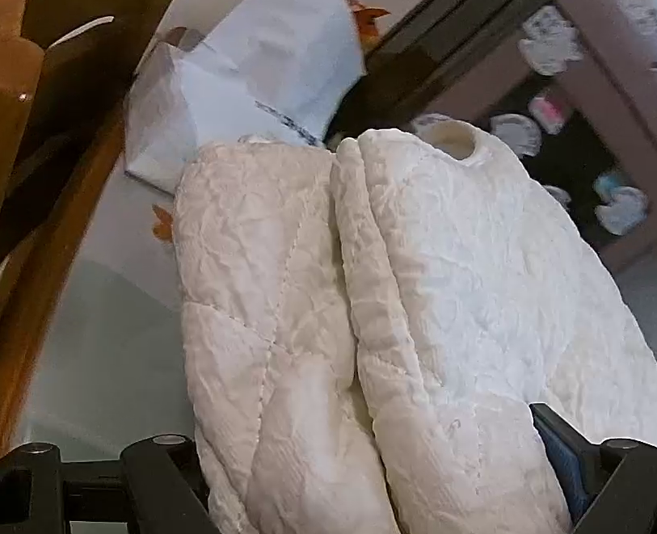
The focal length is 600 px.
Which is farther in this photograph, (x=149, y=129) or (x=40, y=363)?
(x=149, y=129)

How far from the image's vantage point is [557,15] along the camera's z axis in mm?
369

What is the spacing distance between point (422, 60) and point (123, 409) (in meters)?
0.320

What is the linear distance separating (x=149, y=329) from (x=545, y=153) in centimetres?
30.7

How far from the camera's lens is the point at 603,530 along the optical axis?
0.223 ft

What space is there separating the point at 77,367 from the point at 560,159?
36.2 cm

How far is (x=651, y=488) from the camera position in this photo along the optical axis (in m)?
0.077

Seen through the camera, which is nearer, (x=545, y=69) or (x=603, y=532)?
(x=603, y=532)

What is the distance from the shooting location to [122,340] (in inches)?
10.70

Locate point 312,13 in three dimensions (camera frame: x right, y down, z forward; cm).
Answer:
(-1.4, -16.7, 37.4)

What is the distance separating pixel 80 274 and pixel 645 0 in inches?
16.48

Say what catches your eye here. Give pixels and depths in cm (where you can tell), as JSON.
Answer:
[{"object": "tissue pack", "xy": [244, 86], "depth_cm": 37.7}, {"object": "water dispenser", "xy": [583, 86]}, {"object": "folded white quilted garment", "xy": [406, 320]}]

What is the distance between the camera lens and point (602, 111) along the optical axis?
41.2 centimetres

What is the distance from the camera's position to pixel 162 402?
0.267m

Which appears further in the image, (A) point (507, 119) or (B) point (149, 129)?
(A) point (507, 119)

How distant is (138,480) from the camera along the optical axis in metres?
0.086

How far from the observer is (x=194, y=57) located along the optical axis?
35.2 centimetres

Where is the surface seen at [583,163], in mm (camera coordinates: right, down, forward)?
(196, -81, 433)
